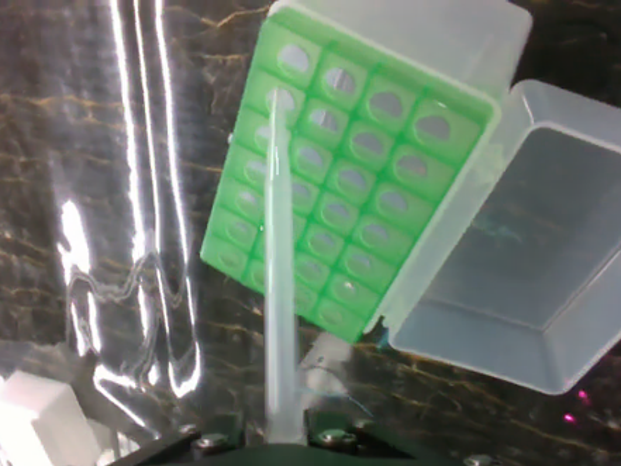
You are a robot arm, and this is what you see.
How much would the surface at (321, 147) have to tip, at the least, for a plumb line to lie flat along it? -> 88 degrees
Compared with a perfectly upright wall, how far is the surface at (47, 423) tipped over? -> 6 degrees
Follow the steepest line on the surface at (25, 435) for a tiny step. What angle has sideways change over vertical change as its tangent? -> 85 degrees
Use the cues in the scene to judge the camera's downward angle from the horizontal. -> 50 degrees
